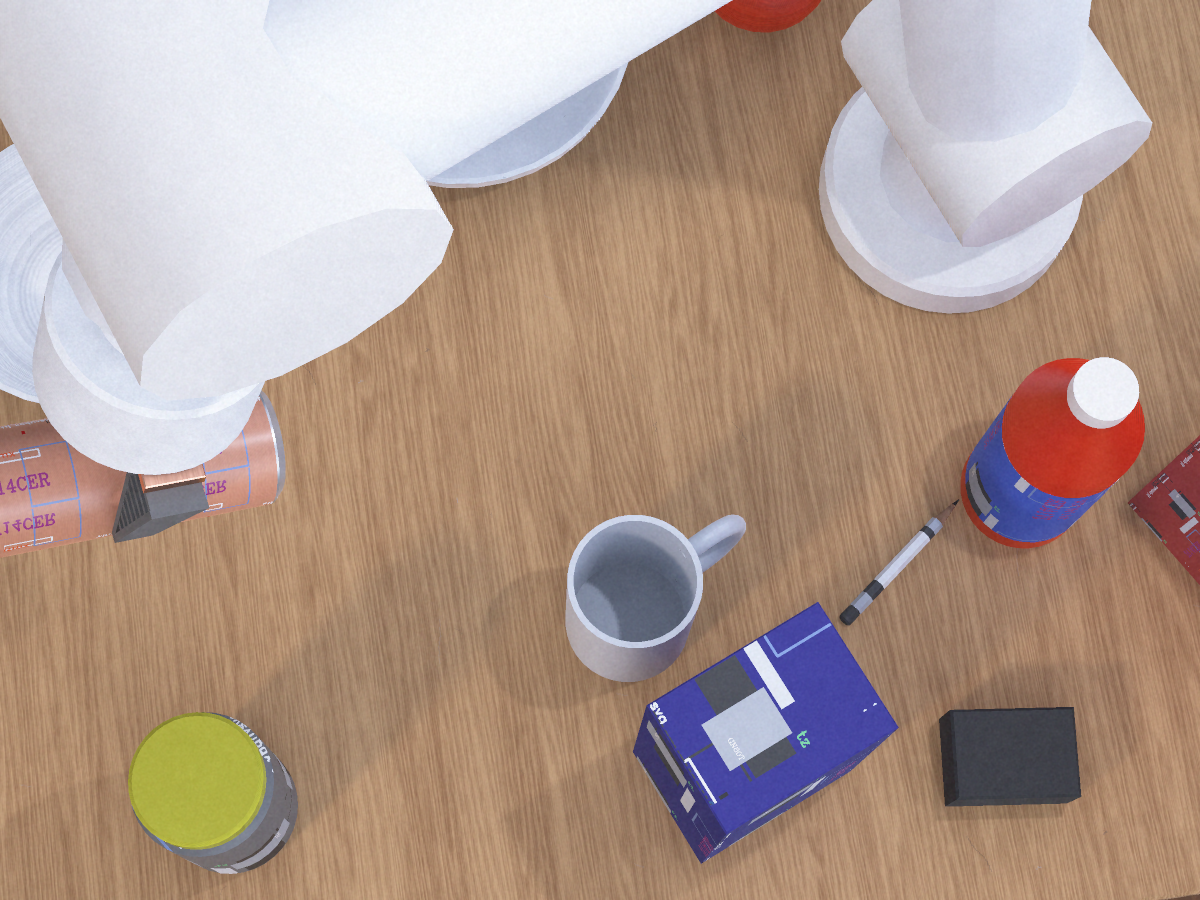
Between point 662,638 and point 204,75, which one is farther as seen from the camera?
point 662,638

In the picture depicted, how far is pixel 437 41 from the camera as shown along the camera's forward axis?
655 millimetres

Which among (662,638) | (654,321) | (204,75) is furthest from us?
(654,321)

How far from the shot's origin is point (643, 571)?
3.811 ft

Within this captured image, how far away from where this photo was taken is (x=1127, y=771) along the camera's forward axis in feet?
3.754

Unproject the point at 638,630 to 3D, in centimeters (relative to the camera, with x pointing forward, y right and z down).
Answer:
(115.3, 2.0, 9.4)

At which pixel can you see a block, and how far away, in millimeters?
(1009, 756), 1110 millimeters

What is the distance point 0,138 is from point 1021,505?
588 millimetres

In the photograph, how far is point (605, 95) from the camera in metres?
1.192

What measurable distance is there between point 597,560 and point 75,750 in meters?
0.285

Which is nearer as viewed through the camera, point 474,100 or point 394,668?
point 474,100

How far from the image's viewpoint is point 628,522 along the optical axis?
3.516 ft

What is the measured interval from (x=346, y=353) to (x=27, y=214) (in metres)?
0.188

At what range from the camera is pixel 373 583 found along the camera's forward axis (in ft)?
3.808

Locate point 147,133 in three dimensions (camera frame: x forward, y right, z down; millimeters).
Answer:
(640, -131, -91)

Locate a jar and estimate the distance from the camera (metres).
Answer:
(212, 792), 1.002 metres

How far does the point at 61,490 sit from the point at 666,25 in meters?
0.352

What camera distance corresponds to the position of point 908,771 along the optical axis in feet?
3.746

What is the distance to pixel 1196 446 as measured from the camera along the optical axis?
41.79 inches
